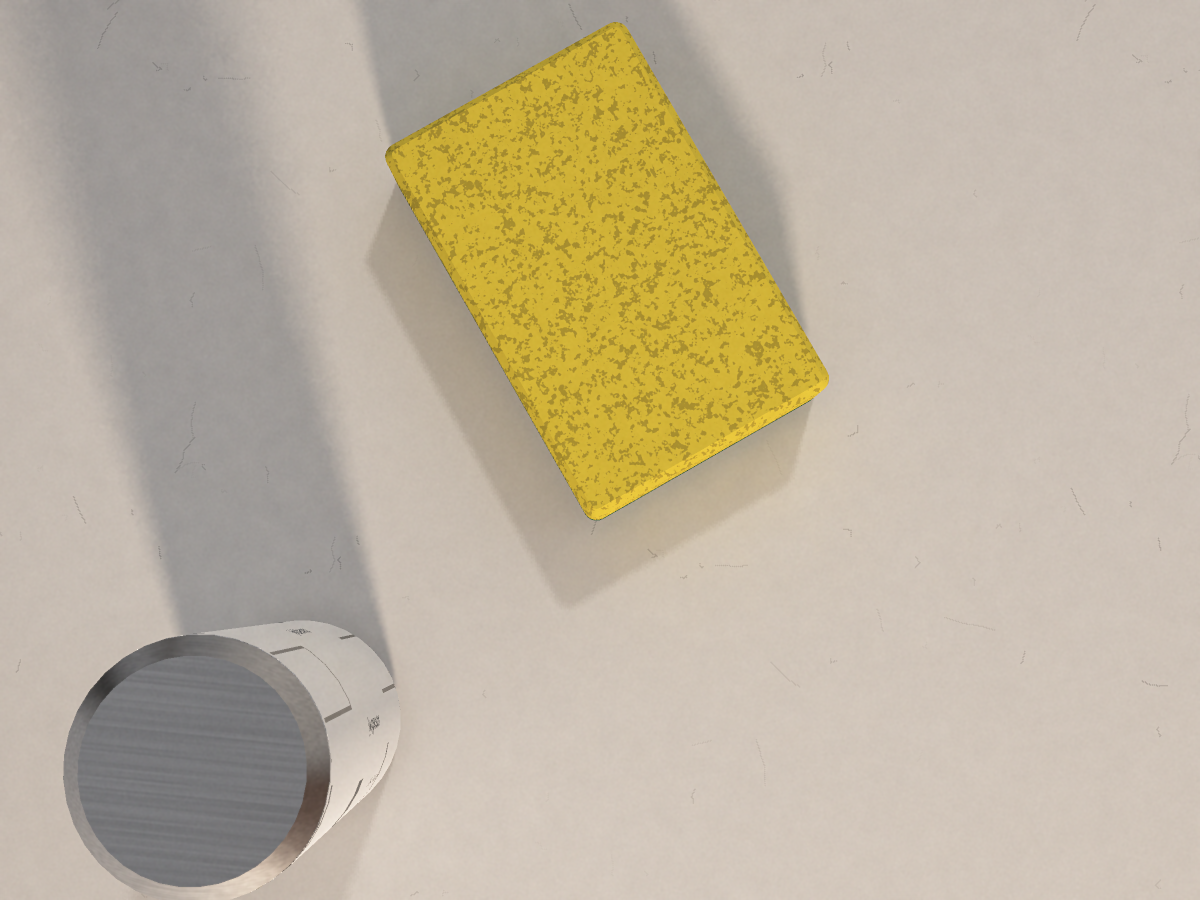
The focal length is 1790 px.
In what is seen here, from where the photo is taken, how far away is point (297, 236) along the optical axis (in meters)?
0.493

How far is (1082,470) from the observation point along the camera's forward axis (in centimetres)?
48.9

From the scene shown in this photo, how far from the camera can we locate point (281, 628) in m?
0.419

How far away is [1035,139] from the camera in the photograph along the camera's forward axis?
1.625 ft

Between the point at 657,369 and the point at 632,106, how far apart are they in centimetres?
6.9

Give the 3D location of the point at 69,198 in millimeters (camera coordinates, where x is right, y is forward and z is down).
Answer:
(-147, 494, -70)

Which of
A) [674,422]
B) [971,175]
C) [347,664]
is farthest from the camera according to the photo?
[971,175]

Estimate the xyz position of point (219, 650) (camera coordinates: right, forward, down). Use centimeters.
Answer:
(-7.5, 35.3, 4.0)

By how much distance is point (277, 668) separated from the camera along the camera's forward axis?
0.354m

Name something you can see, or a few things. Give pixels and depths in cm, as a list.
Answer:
- can [227, 755]: 35.0 cm

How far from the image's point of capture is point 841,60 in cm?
49.7

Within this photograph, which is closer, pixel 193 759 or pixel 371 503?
pixel 193 759

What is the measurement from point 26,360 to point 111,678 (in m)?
0.166

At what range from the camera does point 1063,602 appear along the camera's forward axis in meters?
0.486

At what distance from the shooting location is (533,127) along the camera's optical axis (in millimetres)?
464

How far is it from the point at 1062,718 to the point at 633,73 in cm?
20.8

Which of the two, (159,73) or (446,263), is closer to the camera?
(446,263)

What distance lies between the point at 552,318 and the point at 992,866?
0.189 meters
